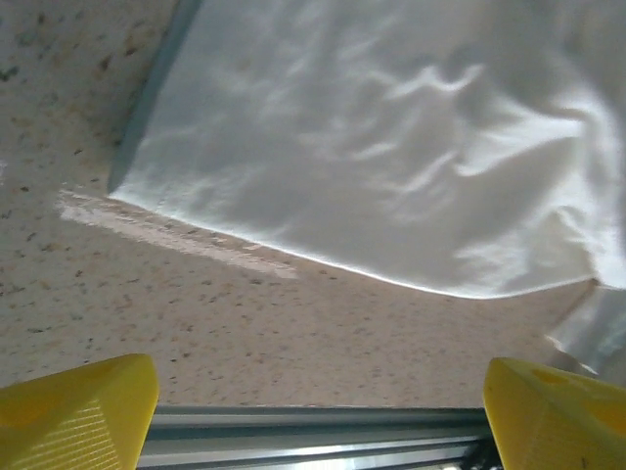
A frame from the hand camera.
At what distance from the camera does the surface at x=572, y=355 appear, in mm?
428 mm
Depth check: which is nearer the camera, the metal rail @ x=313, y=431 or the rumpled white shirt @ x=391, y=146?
The rumpled white shirt
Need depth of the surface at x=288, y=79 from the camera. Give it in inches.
5.6 in
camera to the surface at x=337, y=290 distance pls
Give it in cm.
21.4 cm
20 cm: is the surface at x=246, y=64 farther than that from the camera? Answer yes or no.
No
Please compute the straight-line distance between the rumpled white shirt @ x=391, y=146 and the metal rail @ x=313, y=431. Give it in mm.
221 mm
